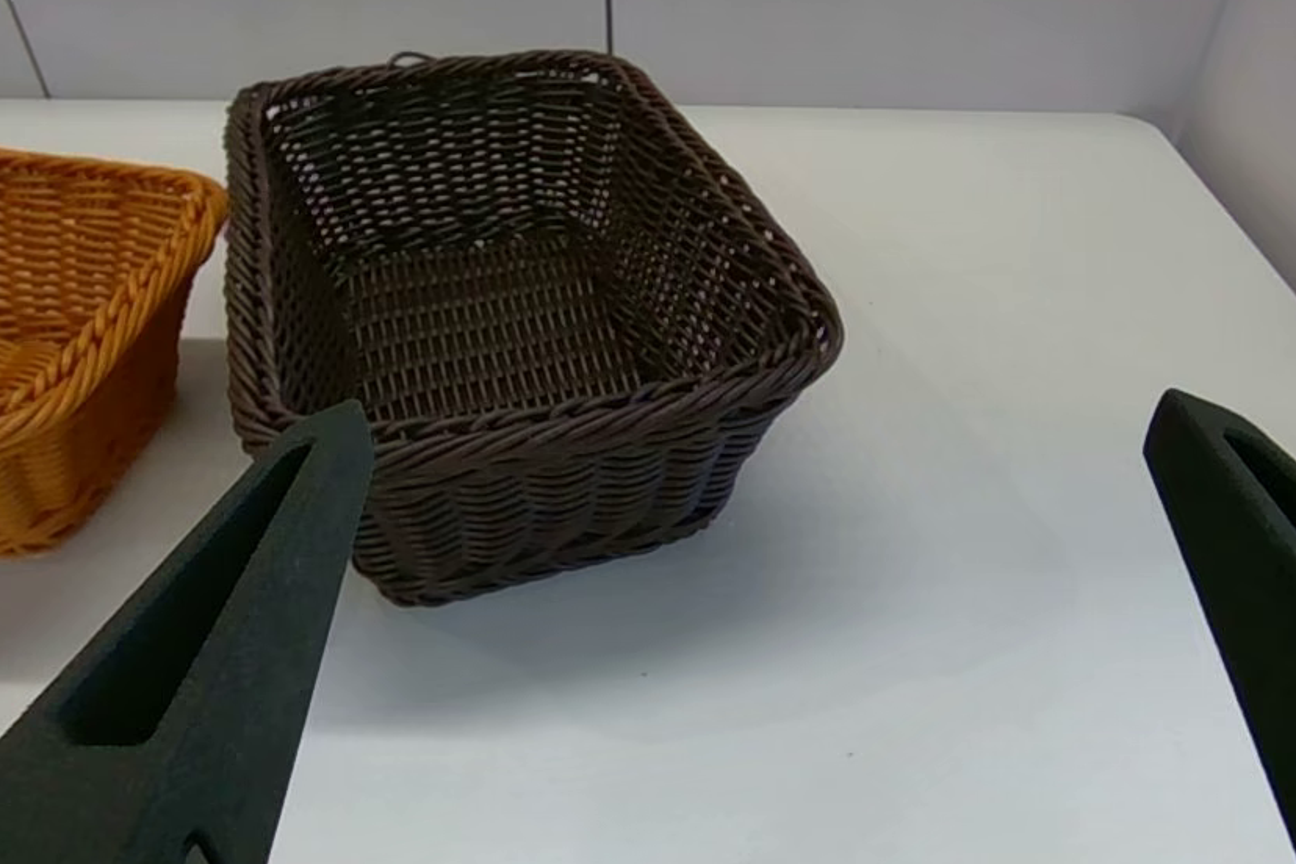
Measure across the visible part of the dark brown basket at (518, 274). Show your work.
Physical size ≈ 20.5 cm
Opposite edges: (230, 352), (825, 292)
Apparent size = sqrt((825 - 230)^2 + (352 - 292)^2) = 598 px
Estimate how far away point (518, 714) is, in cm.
32.4
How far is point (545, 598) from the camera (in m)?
0.363
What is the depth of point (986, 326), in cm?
50.4
